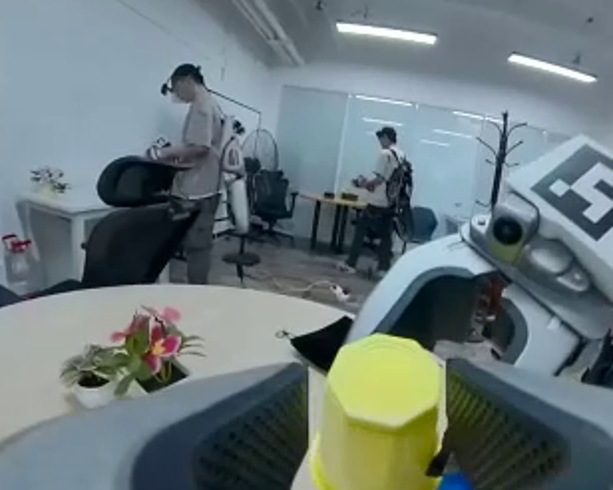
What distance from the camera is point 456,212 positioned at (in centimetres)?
407.3

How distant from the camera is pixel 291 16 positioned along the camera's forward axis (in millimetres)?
3817

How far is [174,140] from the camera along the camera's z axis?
2919 mm

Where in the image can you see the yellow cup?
(381,413)

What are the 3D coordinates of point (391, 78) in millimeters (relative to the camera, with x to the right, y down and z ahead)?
(1209, -2549, 4031)

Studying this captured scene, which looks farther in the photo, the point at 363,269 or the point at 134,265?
the point at 363,269

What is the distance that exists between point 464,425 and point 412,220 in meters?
3.826

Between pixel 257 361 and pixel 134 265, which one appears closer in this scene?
pixel 257 361

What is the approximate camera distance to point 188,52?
2699 mm

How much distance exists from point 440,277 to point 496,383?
10.2 cm

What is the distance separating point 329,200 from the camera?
13.158 feet

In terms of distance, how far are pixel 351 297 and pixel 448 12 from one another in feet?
12.771

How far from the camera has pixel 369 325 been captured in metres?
0.162

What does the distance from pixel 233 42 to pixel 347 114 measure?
6.273 ft

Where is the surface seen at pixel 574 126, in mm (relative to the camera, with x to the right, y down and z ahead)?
(4230, -1886, 3366)

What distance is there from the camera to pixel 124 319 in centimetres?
60.2

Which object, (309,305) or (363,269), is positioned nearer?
(309,305)

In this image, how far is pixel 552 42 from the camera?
2.787 metres
